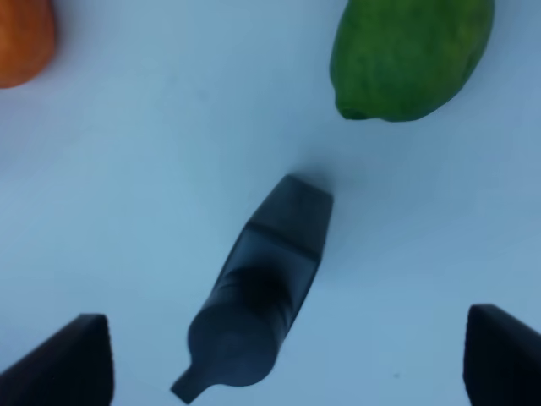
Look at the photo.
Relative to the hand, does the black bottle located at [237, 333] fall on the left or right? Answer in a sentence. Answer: In this image, the black bottle sits on the gripper's left.
